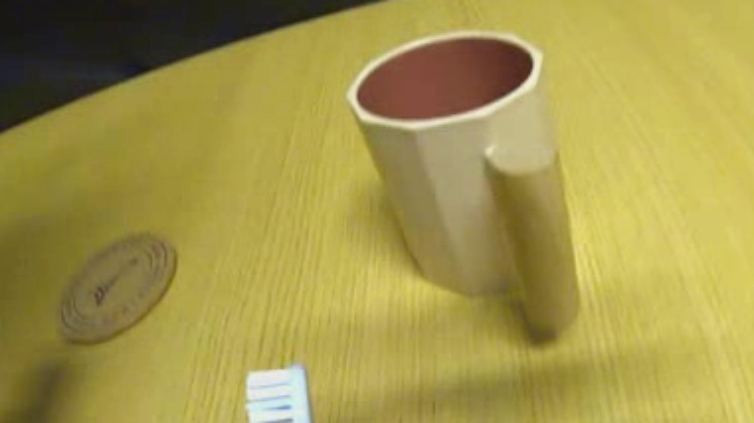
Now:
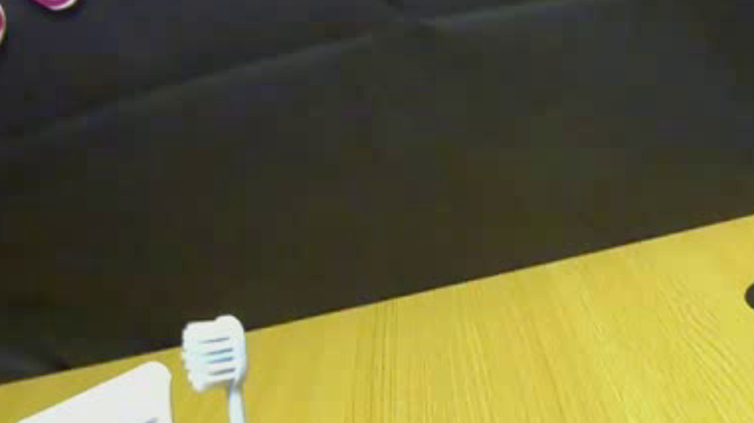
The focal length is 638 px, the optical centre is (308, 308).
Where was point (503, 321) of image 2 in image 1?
[575, 4]
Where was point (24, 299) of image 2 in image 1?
[120, 8]
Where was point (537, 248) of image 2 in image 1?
out of view
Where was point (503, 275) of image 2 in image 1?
out of view
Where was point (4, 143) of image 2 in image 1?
out of view
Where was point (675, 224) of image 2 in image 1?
out of view
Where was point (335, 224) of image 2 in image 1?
out of view
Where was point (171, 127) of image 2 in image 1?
out of view
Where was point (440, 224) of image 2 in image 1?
out of view
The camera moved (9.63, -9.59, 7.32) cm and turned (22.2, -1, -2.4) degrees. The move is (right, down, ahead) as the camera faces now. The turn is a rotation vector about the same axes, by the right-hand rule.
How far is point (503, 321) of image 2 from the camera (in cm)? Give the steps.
Same point in image 1: (575, 4)
Lens distortion: too large to triangulate
Depth ≈ 41.7 cm
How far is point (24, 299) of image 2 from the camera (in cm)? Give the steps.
Same point in image 1: (120, 8)
Lens distortion: too large to triangulate
Depth ≈ 53.3 cm
